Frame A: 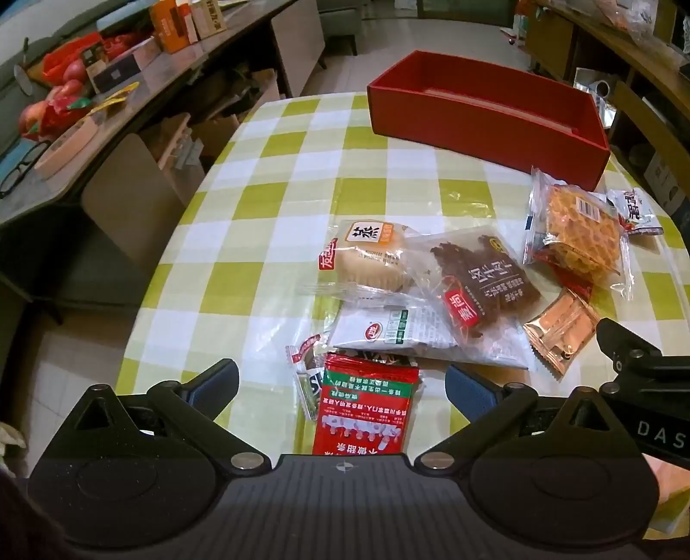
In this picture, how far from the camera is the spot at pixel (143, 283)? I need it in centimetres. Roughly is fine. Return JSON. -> {"result_cm": 34}
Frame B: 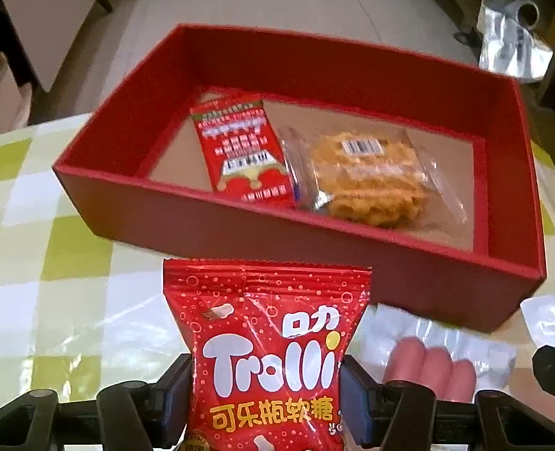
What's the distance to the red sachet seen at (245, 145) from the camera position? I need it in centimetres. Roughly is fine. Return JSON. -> {"result_cm": 31}
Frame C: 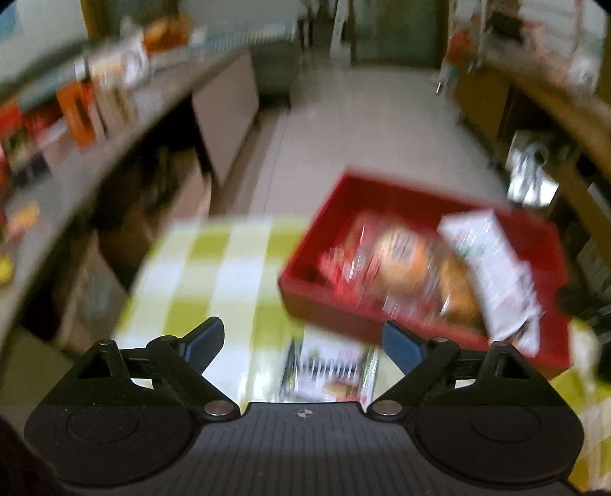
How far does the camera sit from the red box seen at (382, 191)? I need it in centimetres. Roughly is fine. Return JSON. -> {"result_cm": 34}
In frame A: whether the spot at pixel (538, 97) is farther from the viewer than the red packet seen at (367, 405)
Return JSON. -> {"result": true}
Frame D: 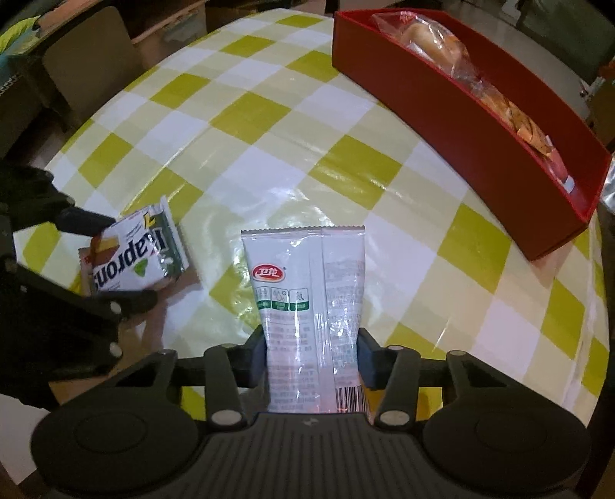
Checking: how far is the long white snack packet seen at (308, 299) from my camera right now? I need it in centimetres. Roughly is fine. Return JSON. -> {"result_cm": 14}
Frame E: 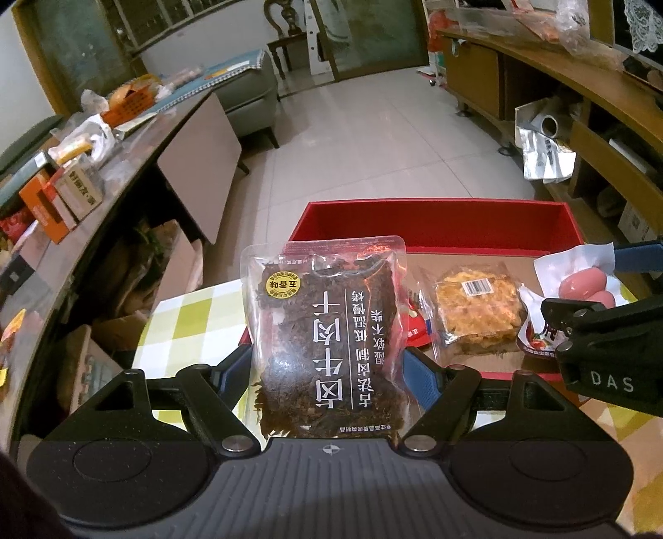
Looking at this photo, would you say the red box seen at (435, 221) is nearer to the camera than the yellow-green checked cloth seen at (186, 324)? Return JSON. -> {"result": true}
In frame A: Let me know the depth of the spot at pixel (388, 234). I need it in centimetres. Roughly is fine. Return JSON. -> {"result_cm": 23}
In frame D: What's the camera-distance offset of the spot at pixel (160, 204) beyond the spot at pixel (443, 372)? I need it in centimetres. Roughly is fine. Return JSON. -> {"result_cm": 9}
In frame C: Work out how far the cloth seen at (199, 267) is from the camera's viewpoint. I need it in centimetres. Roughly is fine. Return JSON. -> {"result_cm": 35}
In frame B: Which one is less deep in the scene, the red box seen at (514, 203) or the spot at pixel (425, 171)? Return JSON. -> {"result": "red box seen at (514, 203)"}
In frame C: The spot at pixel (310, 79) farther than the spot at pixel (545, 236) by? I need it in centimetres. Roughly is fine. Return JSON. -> {"result_cm": 137}
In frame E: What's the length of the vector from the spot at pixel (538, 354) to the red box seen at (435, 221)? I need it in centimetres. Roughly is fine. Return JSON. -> {"result_cm": 17}
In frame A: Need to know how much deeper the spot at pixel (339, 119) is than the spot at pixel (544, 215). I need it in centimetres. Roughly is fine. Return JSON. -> {"result_cm": 19}
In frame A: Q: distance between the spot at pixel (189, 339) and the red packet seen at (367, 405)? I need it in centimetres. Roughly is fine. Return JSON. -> {"result_cm": 17}
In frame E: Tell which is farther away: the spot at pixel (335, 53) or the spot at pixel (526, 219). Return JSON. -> {"result": "spot at pixel (335, 53)"}
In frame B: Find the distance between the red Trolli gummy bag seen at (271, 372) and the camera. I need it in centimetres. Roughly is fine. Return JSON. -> {"result_cm": 13}
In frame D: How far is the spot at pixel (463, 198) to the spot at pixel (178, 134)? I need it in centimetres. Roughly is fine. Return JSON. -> {"result_cm": 25}
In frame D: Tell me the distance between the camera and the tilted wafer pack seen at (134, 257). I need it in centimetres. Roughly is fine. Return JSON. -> {"result_cm": 15}
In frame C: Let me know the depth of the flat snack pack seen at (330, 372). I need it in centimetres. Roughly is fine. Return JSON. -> {"result_cm": 25}
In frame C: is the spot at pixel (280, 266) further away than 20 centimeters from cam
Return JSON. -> {"result": true}
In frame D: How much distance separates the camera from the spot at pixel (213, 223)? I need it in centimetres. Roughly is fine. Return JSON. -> {"result_cm": 19}
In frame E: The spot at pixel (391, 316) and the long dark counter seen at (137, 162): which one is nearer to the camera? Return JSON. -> {"result": "spot at pixel (391, 316)"}
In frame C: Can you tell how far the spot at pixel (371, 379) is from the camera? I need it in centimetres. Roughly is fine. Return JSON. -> {"result_cm": 24}
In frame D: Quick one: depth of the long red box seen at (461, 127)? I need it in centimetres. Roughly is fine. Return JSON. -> {"result_cm": 18}
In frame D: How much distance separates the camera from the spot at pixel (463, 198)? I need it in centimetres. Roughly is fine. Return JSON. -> {"result_cm": 20}
